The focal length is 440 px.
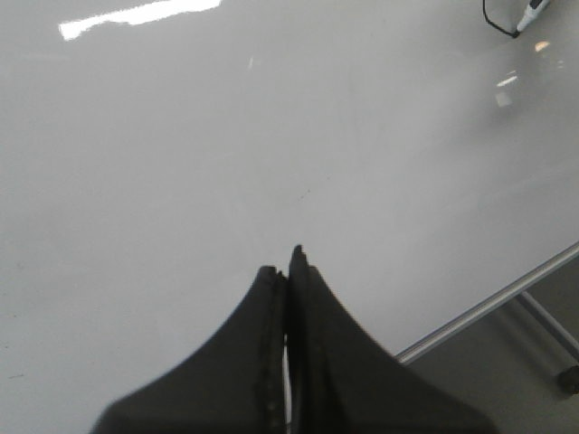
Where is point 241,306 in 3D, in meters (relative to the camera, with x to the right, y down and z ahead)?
(-0.011, 0.025, 0.101)

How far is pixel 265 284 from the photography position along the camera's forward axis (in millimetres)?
114

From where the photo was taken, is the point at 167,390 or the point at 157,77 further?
the point at 157,77

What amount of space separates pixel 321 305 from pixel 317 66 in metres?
0.25

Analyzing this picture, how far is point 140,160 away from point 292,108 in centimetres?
11.1

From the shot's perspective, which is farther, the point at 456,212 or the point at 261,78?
the point at 456,212

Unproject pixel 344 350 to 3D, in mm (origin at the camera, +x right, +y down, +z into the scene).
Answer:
(10, 27, 80)

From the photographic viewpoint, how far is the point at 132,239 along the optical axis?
11.38 inches

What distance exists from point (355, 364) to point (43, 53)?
248mm

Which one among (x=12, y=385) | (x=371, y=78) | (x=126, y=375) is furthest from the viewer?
(x=371, y=78)

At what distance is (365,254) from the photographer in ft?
1.25

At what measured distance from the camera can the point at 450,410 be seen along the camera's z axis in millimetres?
61

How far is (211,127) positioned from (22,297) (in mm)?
155

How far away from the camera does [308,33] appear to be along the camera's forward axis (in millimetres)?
310

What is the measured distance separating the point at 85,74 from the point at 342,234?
21.7cm

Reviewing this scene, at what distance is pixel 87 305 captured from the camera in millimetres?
286

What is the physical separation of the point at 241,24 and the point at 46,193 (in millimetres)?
158

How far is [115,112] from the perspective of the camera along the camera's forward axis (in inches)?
10.51

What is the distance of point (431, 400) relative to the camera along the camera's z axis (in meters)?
0.06

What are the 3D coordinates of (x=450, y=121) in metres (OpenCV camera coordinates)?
(0.138, -0.065, 0.384)

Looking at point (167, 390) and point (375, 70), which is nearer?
point (167, 390)

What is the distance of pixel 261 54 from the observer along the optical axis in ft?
0.98

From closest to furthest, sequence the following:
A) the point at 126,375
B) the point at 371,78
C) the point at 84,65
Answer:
the point at 84,65
the point at 126,375
the point at 371,78
